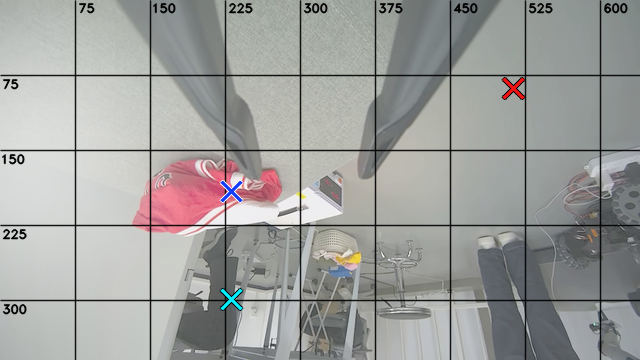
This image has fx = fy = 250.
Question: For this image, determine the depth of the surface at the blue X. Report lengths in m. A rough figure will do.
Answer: 0.35

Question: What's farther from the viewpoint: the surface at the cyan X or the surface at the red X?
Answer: surface at the cyan X

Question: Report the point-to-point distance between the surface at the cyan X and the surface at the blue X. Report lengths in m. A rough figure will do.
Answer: 1.26

